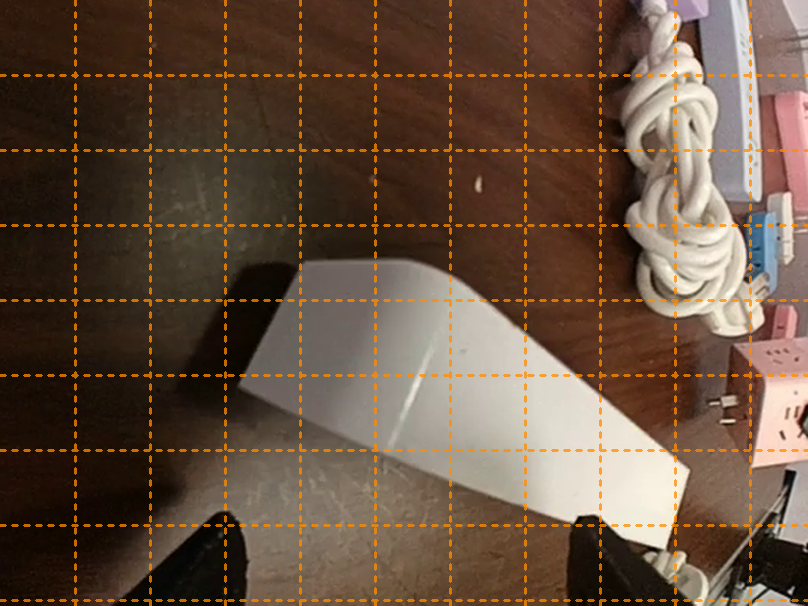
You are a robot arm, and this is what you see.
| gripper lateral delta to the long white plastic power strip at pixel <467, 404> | right 10 mm |
